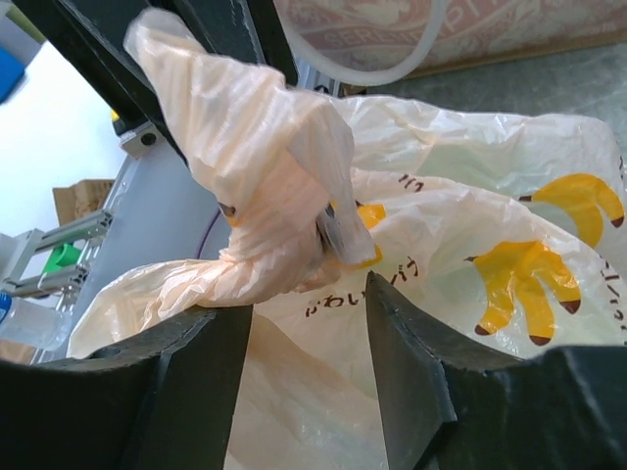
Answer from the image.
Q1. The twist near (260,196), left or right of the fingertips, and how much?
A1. 0.4 inches left, approximately.

